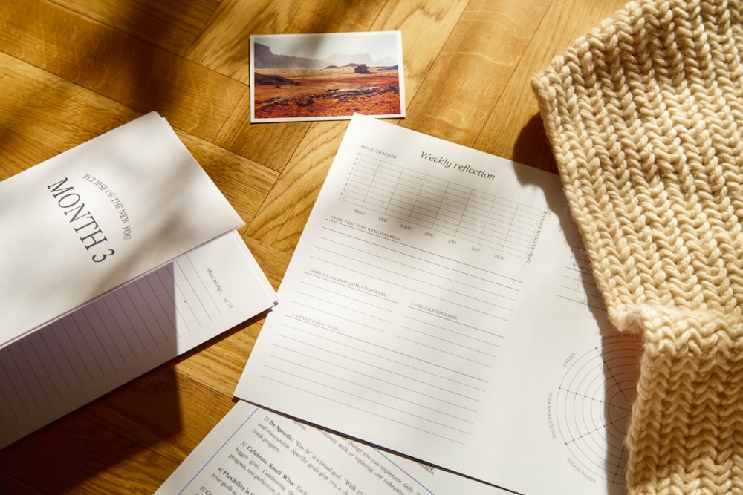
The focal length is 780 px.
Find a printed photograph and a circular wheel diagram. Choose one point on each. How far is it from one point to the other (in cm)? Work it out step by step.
Printed photograph: at (326, 76), depth: about 74.2 cm
Circular wheel diagram: at (599, 406), depth: about 67.3 cm
Difference in the image plane: about 38.7 cm
Depth difference = 74.2 - 67.3 = 6.9 cm
Straight-line distance = sqrt(difference in the image plane^2 + depth difference^2) = sqrt(38.7^2 + 6.9^2) = 39.3 cm
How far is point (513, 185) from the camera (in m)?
0.72
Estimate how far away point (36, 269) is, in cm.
62.2
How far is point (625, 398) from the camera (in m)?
0.68
